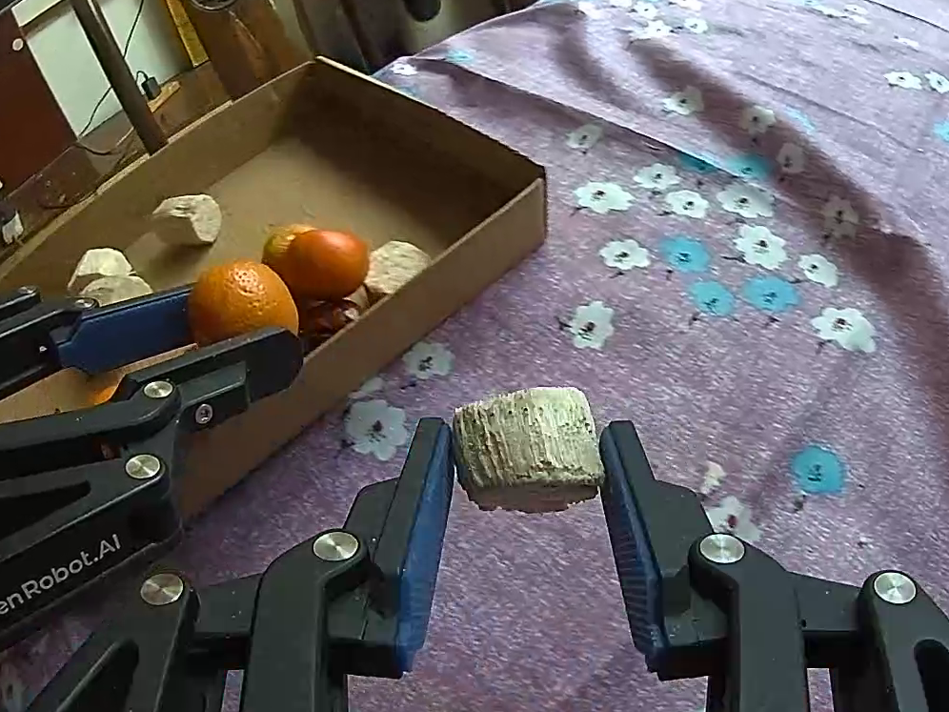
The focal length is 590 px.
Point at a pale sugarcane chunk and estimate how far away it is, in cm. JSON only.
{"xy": [526, 449], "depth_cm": 10.9}
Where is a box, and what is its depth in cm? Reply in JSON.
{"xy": [330, 148], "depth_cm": 33.1}
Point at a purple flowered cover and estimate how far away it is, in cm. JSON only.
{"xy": [859, 273], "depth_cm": 22.4}
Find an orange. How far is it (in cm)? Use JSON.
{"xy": [234, 298], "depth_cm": 14.9}
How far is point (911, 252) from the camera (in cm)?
20.6
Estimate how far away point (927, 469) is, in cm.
16.1
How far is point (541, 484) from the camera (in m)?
0.108
